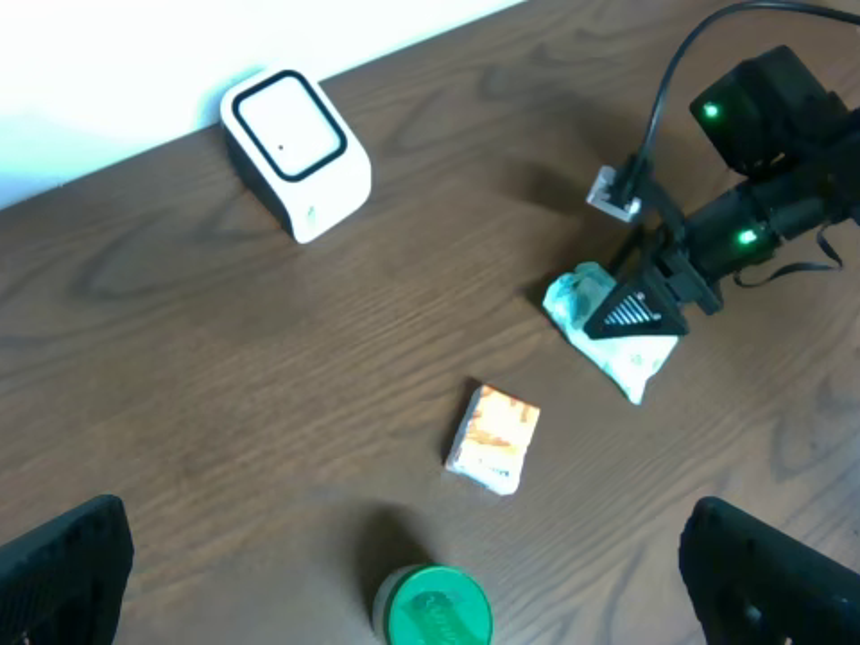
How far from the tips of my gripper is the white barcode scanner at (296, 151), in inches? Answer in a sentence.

Measured at the fingertips, my distance to the white barcode scanner at (296, 151) is 17.0 inches.

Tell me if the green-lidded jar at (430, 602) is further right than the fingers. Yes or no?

Yes.

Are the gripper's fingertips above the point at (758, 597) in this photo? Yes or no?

Yes.

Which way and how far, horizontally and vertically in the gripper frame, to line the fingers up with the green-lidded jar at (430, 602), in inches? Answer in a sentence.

To center the green-lidded jar at (430, 602) on the tool axis, the gripper moves 0.7 inches right and 9.5 inches down.

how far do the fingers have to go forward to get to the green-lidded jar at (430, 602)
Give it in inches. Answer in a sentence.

In the gripper's forward direction, the gap from the tips to the green-lidded jar at (430, 602) measures 6.9 inches.

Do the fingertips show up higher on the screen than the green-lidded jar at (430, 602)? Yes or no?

Yes.

